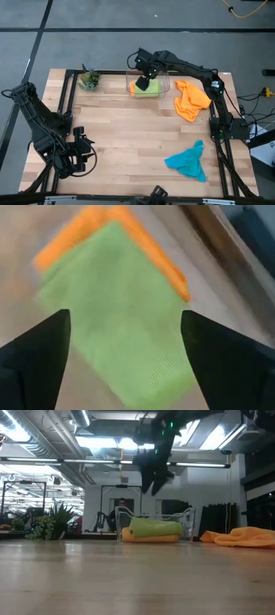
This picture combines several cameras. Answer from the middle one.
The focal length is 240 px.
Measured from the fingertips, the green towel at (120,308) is 4 inches away.
